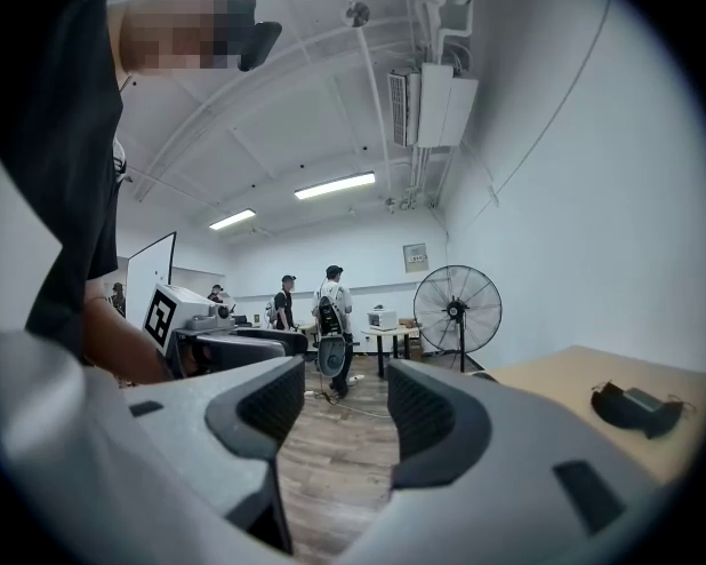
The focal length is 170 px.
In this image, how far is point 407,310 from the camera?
3556 mm

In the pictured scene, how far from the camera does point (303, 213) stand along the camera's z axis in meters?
3.859

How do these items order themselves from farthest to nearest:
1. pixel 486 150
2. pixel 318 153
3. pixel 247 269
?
pixel 247 269
pixel 318 153
pixel 486 150

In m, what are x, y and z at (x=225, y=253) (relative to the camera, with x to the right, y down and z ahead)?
(-3.806, -0.862, 4.383)

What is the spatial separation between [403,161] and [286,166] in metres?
1.991

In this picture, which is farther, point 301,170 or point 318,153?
point 301,170

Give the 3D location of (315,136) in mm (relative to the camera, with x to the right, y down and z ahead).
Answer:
(-530, -2142, 2030)

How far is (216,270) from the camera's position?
4069mm

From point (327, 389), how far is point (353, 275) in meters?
2.337

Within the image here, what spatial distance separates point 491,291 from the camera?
1202 millimetres

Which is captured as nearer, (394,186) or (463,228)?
(463,228)

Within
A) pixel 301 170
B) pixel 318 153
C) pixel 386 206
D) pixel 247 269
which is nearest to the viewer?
pixel 318 153

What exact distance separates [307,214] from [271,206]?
0.868 metres

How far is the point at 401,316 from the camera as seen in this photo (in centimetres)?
357.9

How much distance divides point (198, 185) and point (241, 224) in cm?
158.1

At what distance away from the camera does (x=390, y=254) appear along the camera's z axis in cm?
365.9

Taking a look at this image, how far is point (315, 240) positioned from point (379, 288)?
6.231 feet

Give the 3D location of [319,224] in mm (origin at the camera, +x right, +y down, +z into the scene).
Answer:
(-825, -1418, 4040)

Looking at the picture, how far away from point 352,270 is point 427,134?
9.300 ft

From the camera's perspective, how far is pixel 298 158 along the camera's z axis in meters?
2.391

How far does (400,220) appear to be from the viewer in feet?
12.039

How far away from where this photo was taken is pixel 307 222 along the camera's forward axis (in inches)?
157.49
